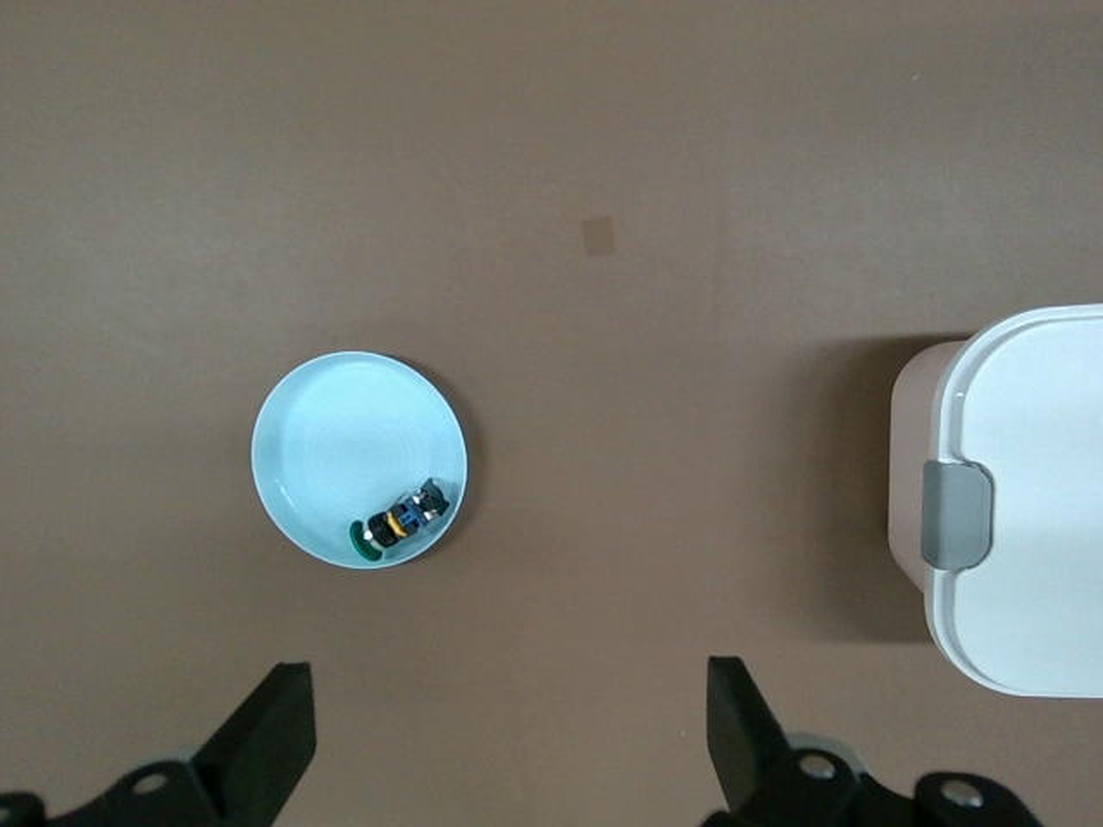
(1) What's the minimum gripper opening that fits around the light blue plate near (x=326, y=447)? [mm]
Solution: Roughly 186 millimeters.
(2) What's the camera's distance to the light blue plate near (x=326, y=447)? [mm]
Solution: Estimated at 570 millimeters.
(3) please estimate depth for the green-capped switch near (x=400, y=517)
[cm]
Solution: Around 53.9 centimeters.
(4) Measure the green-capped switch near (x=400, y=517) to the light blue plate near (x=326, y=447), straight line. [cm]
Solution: The distance is about 9.5 centimeters.
